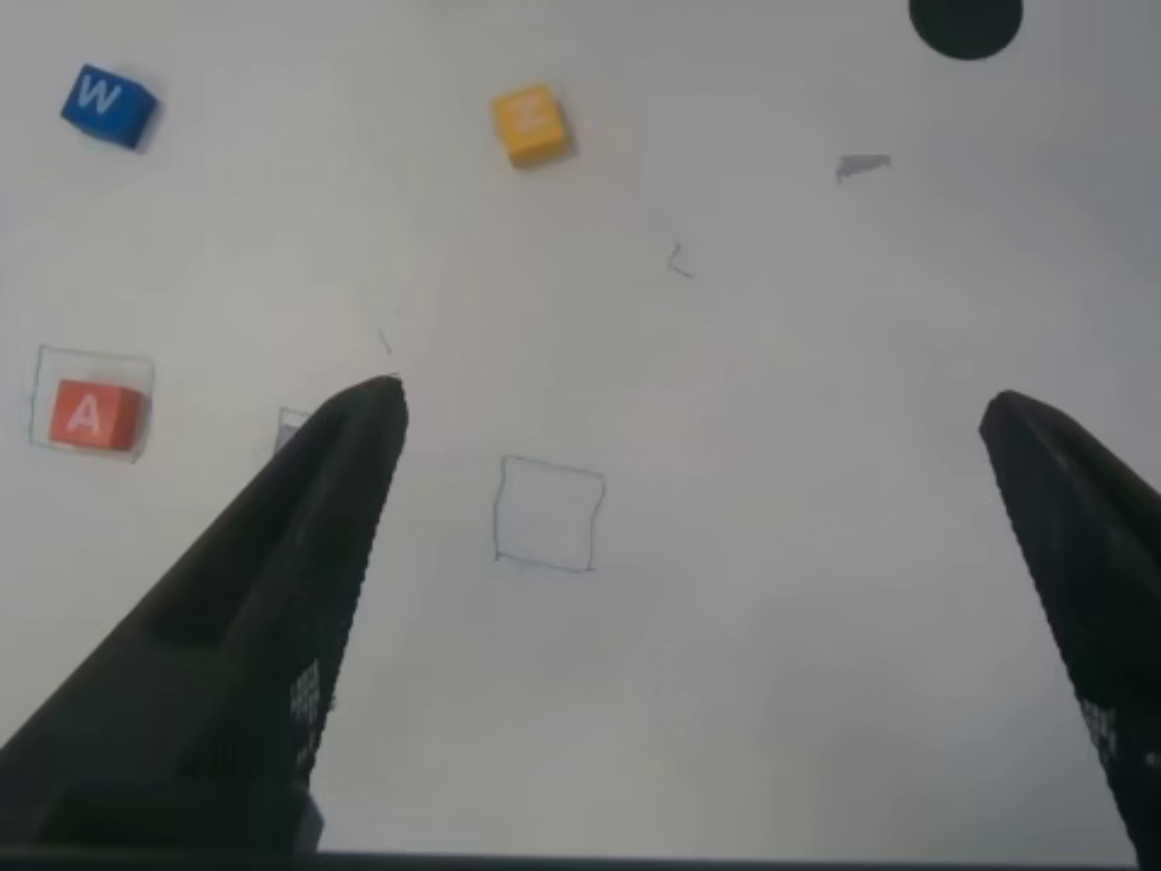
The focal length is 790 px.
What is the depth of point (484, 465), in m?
0.378
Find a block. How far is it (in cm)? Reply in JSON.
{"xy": [110, 107], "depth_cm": 37.7}
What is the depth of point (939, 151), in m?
0.396
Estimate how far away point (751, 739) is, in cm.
36.7
